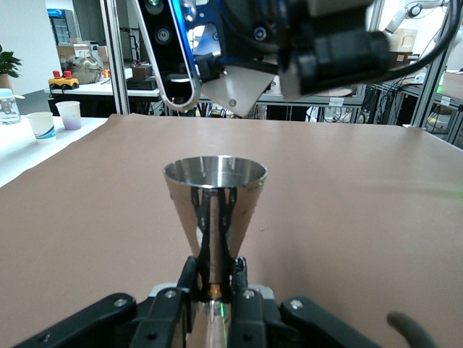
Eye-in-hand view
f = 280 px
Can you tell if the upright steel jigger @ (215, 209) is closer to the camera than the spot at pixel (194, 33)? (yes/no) Yes.
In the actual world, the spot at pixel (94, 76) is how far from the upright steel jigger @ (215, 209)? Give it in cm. Roughly 213.8 centimetres.
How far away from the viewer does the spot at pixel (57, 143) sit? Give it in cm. Roughly 84.1 centimetres.
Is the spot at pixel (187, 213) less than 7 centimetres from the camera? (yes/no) No.
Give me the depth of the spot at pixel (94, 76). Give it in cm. Roughly 189.9 centimetres.
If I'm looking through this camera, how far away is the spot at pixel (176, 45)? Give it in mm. Roughly 189 millimetres.
